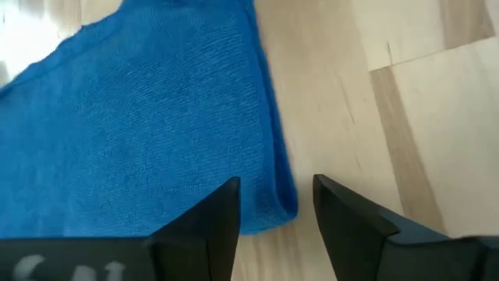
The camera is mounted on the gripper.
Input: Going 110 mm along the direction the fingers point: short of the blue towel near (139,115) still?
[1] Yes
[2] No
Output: [2]
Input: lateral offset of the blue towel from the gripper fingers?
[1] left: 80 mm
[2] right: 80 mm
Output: [1]
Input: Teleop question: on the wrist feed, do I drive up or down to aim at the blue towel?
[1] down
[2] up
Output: [2]
